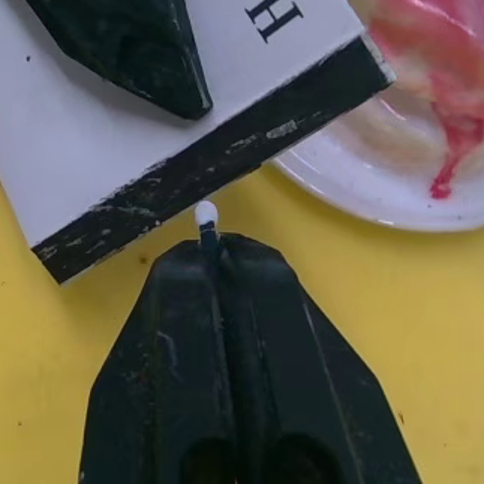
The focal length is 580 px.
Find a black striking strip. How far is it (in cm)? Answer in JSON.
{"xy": [346, 78], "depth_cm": 10.7}
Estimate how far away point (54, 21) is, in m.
0.119
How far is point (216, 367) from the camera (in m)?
0.065
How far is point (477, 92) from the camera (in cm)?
15.8
